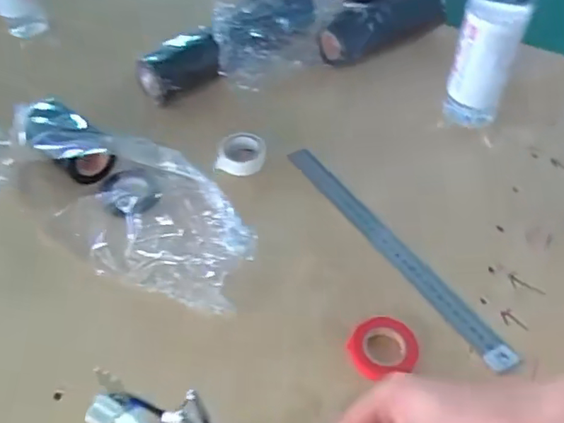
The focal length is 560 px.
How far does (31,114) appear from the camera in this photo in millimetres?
621

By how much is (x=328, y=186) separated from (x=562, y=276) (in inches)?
9.75

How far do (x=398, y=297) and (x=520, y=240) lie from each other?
5.83 inches

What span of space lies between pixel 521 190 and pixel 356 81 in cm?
29.4

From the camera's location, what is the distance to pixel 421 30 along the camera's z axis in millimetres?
802

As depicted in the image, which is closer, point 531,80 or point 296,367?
point 296,367

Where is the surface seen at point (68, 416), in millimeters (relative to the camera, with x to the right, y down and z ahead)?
(-174, 167, 459)

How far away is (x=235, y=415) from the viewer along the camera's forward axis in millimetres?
452

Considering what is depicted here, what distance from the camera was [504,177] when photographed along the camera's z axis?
62.5 cm

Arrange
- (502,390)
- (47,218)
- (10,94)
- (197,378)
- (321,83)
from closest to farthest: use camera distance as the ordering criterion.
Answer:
1. (502,390)
2. (197,378)
3. (47,218)
4. (10,94)
5. (321,83)

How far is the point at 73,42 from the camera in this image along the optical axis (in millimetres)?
902

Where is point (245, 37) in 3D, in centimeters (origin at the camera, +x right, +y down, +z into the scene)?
(-4.6, -22.1, 71.9)

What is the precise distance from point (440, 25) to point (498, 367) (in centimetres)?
53.0

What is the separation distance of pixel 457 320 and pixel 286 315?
0.511 ft

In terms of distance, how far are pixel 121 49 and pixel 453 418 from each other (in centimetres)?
81.0

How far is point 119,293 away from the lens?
0.52 m

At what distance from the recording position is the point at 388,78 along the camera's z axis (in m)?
0.82

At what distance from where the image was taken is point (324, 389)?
47.2 cm

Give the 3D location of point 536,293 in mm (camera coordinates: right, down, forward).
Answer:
(239, 77, 530)

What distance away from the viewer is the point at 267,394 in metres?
0.47

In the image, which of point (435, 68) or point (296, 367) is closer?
point (296, 367)

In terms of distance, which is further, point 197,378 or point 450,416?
point 197,378

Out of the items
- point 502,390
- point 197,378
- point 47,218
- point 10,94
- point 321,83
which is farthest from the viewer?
point 321,83
